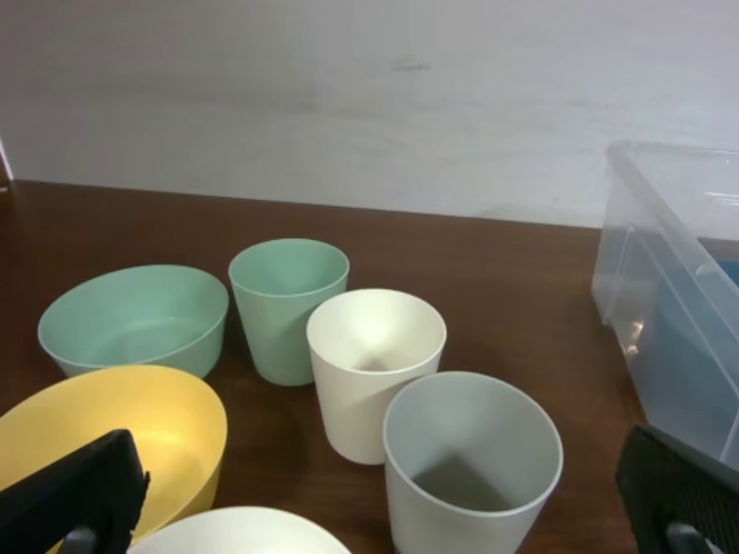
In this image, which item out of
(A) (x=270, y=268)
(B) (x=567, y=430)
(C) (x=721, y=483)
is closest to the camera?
(C) (x=721, y=483)

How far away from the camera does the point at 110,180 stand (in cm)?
66.4

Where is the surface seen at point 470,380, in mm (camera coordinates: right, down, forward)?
(50, 51, 244)

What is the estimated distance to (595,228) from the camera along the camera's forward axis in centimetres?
59.7

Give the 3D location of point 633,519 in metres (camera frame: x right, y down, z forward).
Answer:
(0.049, 0.045, 0.090)

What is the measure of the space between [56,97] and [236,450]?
1.780 feet

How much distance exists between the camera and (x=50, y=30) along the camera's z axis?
58.2 cm

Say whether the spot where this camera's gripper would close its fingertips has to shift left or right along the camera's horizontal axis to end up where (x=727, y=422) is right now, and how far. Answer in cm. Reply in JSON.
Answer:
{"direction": "right", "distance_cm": 15.9}

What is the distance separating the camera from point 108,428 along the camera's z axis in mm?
294

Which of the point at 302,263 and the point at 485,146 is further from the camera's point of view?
the point at 485,146

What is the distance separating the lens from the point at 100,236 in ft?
1.794

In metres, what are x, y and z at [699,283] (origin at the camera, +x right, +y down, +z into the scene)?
(0.156, 0.003, 0.229)

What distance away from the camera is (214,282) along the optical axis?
0.384 metres

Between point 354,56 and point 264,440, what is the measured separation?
0.419 m

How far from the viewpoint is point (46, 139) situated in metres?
0.649

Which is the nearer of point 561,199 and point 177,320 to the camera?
point 177,320

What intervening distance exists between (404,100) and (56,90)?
1.390 ft

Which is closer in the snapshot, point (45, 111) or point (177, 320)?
point (177, 320)

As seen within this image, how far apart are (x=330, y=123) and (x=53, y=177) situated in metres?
0.388

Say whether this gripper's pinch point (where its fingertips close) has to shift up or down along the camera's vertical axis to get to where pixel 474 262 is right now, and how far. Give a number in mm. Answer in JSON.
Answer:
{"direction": "up", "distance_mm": 49}

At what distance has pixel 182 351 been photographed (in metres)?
0.316

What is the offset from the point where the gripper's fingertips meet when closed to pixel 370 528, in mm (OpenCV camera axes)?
(-2, 100, 169)

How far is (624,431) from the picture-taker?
1.062ft

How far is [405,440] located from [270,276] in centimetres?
17.3

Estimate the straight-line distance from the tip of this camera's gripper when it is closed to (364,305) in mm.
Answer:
216

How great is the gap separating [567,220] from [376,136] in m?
0.253

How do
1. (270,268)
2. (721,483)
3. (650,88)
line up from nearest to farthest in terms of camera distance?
(721,483)
(270,268)
(650,88)
